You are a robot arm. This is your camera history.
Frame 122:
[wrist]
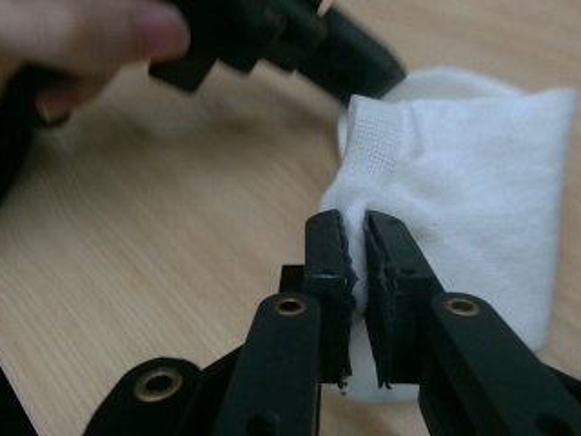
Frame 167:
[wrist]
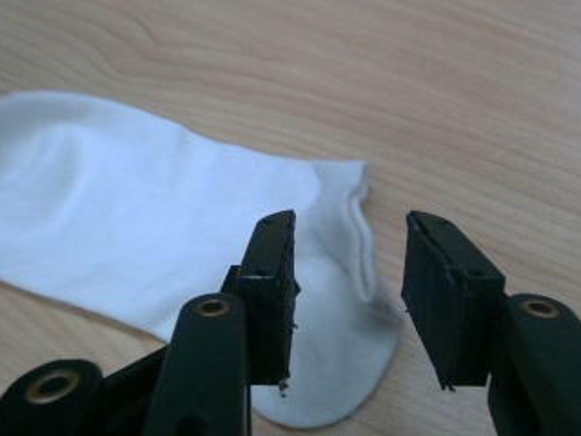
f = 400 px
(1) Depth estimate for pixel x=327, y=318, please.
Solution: 4.5 inches
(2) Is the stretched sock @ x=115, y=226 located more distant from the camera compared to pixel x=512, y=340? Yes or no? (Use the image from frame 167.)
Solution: yes
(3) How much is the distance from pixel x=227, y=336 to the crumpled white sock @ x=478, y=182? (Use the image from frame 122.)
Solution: 3.5 inches
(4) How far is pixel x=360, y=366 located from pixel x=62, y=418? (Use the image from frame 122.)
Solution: 3.8 inches
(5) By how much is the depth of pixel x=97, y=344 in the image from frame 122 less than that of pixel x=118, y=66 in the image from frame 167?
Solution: 2.4 inches
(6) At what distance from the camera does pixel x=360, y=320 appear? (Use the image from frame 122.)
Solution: 3.6 inches
